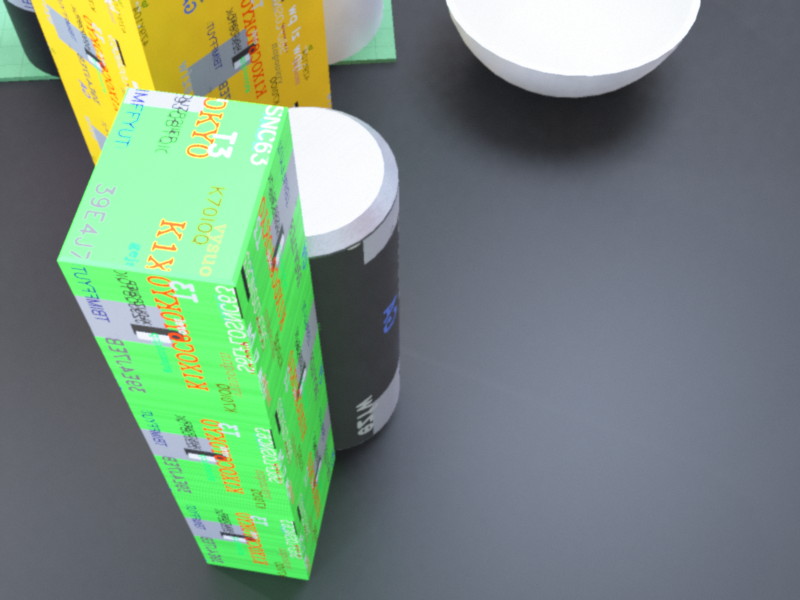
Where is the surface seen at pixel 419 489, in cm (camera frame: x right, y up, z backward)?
(0.7, -6.9, -38.2)

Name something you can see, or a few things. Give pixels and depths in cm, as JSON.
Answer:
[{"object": "box", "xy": [211, 318], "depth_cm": 21.6}]

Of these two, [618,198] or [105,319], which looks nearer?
[105,319]

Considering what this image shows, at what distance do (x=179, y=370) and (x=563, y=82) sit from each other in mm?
256

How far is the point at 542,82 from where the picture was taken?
443 mm

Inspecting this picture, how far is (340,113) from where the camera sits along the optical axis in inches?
11.86

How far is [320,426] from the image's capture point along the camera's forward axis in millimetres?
341

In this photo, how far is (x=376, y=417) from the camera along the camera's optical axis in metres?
0.378

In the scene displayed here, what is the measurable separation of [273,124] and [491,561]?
20.2 cm

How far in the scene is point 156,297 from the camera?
0.213 m

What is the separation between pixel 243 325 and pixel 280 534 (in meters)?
0.129

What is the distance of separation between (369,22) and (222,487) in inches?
10.40

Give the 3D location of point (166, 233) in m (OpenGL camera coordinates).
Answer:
(-0.046, 0.013, -0.209)

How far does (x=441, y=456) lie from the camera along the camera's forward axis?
1.276 ft

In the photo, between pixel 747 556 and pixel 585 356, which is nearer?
pixel 747 556

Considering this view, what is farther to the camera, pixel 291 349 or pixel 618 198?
pixel 618 198

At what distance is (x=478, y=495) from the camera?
38.1 centimetres

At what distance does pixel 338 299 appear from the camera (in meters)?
0.300
